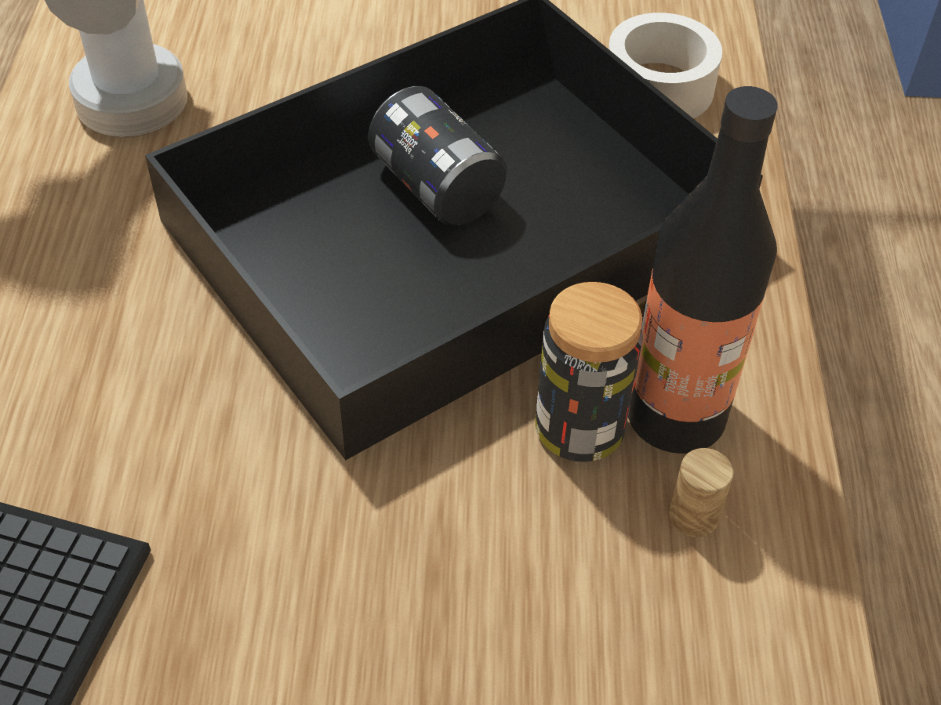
whats closer to the camera the bottle at (x=707, y=287) or the spot at pixel (x=777, y=91)
the bottle at (x=707, y=287)

The cylinder at (x=700, y=492) — depth, in centimeters?
85.7 cm

Find the distance between the jar at (x=588, y=370) and the camera. (Unit: centimeters)
85.0 cm

How much distance separates the camera from the spot at pixel (x=281, y=150), in centimeters?
111.1 cm

Say which is more distant from the camera: the spot at pixel (x=692, y=103) or the spot at pixel (x=822, y=111).
the spot at pixel (x=822, y=111)

